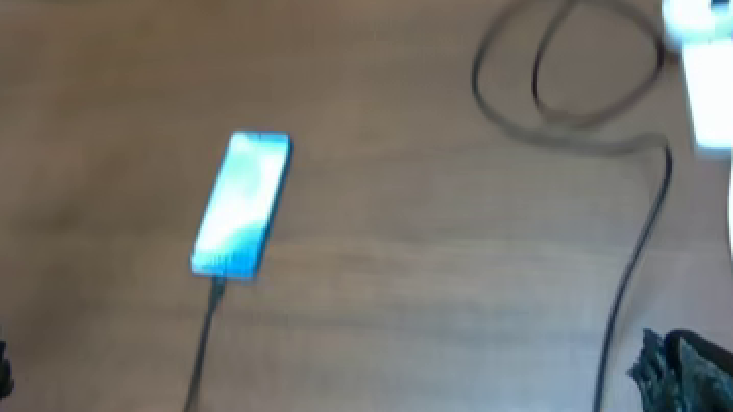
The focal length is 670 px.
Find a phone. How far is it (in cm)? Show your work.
Pixel: (237, 217)
Opposite edges: (220, 275), (264, 133)
Size in pixels = sqrt((264 - 220)^2 + (275 - 133)^2) = 149 px
Actual size: about 16.0 cm
Depth = focal length * actual size / size in pixels = 670 * 16.0 / 149 = 71.9 cm
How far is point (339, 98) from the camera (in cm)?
73.6
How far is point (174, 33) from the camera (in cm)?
87.8
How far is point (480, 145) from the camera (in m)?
0.65
